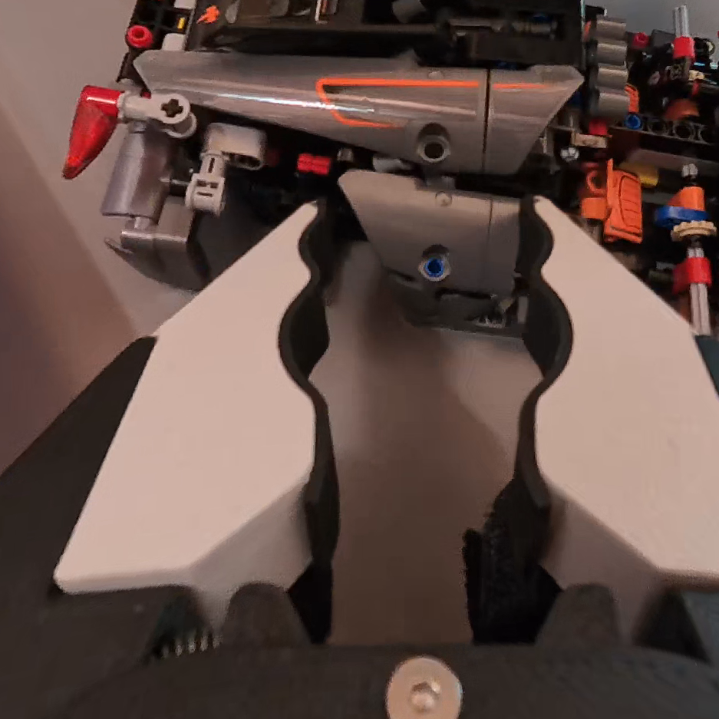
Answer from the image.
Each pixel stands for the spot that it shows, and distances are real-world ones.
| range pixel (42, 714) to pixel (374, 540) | 12.4 cm |
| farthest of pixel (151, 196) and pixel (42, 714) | pixel (151, 196) |
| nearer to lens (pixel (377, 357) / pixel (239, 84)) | pixel (239, 84) |
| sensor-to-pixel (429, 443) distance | 18.4 cm |
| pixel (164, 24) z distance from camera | 15.7 cm |
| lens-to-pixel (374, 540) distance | 17.8 cm |
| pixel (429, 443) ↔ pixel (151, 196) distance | 10.1 cm |
